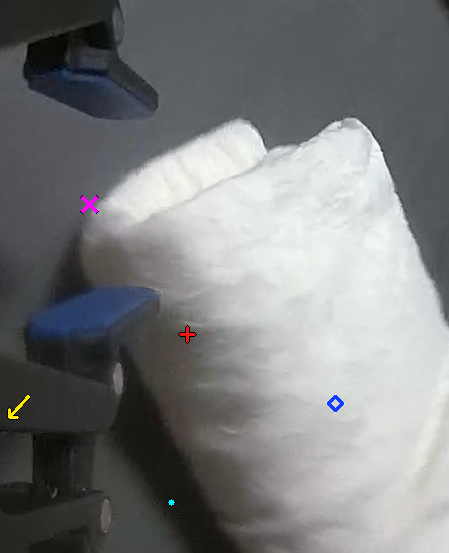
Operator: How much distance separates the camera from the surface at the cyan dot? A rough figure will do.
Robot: 26 centimetres.
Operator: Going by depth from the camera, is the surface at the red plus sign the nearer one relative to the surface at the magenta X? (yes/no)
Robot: Yes.
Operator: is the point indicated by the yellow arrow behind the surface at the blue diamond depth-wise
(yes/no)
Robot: No.
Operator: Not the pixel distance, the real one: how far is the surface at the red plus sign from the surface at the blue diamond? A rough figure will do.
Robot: 6 centimetres.
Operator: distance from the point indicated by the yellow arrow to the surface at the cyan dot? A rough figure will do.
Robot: 20 centimetres.
